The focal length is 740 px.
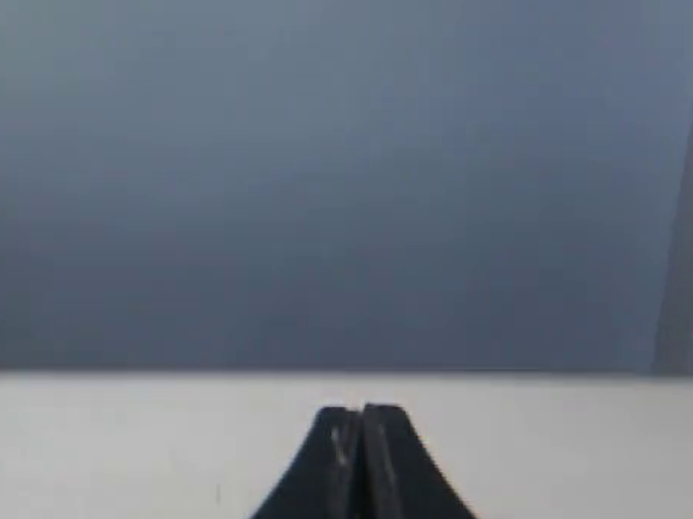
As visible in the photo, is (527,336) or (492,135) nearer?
(492,135)

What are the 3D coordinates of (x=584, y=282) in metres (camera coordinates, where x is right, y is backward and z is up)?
(0.299, -0.929, -0.028)

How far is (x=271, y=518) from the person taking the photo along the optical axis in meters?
0.08

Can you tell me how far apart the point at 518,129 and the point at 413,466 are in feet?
2.68

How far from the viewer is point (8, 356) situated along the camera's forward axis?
0.93m

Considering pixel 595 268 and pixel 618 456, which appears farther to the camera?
pixel 595 268

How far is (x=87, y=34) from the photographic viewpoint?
82.6 centimetres

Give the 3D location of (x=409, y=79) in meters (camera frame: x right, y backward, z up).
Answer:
(0.071, -0.846, 0.205)

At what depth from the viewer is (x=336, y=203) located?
883 millimetres

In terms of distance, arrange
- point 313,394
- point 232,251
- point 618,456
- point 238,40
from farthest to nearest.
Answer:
point 232,251 > point 238,40 > point 313,394 > point 618,456

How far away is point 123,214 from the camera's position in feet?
2.88

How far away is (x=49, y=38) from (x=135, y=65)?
9.4 cm

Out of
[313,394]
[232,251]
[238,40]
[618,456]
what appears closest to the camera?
[618,456]

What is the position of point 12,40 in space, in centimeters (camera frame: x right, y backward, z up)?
(-36.2, -82.8, 23.8)

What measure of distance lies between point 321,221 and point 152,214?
19.8 centimetres

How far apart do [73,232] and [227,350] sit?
229 mm

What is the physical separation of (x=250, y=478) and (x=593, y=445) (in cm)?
27.5

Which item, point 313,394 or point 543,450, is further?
point 313,394

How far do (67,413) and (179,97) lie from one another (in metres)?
0.38

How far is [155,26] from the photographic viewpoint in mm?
825

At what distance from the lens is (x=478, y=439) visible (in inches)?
23.92

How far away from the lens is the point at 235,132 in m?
0.86

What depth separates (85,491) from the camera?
541 millimetres
